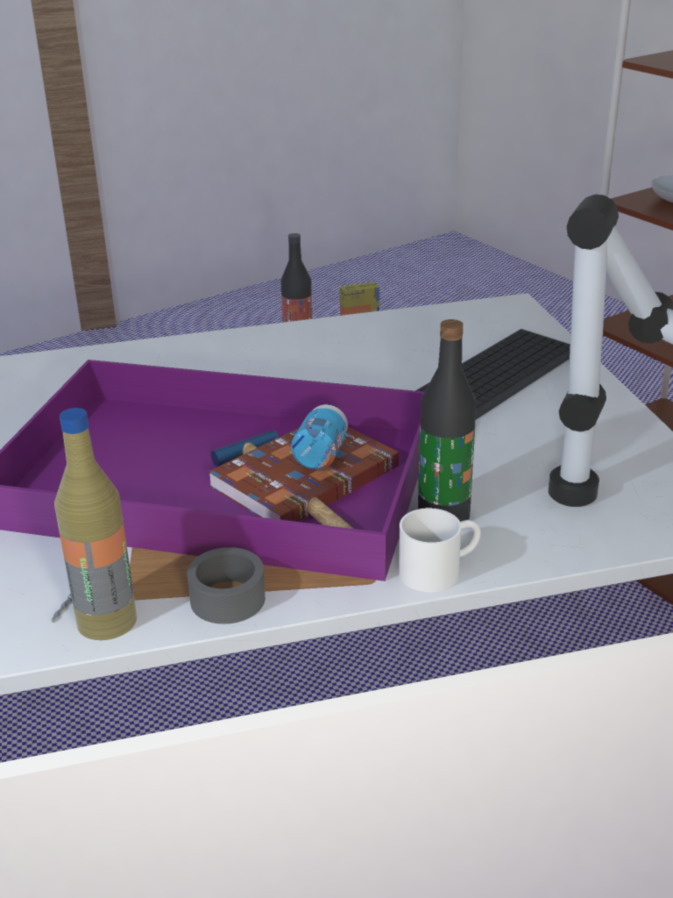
Prompt: how far apart the bottle at [447, 431] and the mug at [432, 558]
Answer in m. Just the number.
Response: 0.18

Prompt: What's the distance between the book at [294, 484] and the surface at [166, 405] (m)? Just the number.
Response: 0.38

Prompt: I'd like the distance from the camera to the book at [294, 484]. Answer in m. Just the number.
Response: 1.58

Prompt: Tell me the distance from the viewpoint to the bottle at [447, 431]. Answer in m. Just the number.
Response: 1.44

Prompt: For the log: distance between the surface at [371, 539] and the surface at [261, 528] (m)? Just the number.
Response: 0.15

Prompt: Which one is farther, camera-wise: the surface at [493, 320] or the surface at [261, 528]?
Response: surface at [493, 320]

Prompt: Determine whether the surface at [457, 433] is located at a distance greater than 2.1 meters from the camera.
Response: no

Prompt: Estimate the camera's range to the mug at [432, 558]. Answer in m. Just the number.
Response: 1.38

